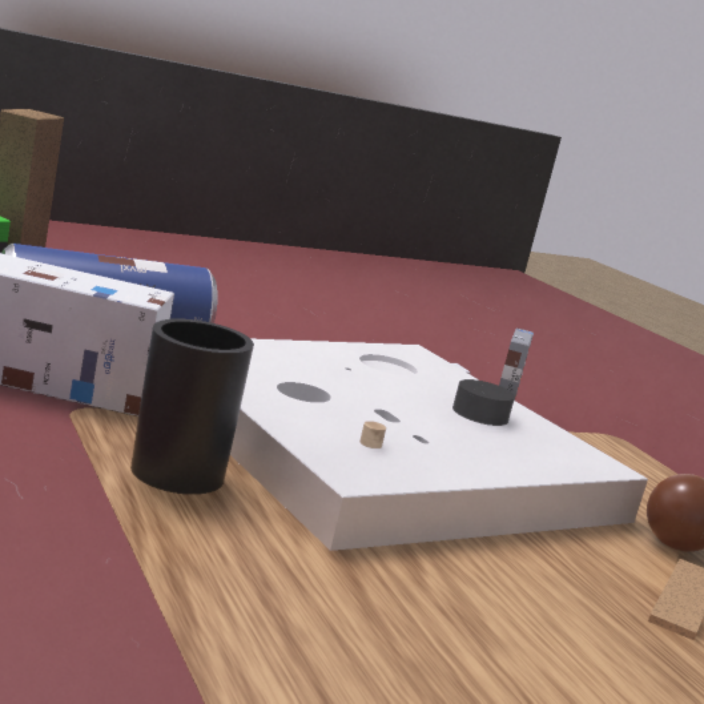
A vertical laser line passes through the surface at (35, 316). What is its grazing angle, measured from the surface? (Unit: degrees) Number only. 0
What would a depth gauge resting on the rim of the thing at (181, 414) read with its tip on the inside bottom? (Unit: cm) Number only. 6.8
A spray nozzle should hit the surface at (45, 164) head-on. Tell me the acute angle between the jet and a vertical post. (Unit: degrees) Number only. 90
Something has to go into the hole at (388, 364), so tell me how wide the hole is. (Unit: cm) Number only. 3.8
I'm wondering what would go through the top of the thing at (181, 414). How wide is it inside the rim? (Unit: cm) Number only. 4.0
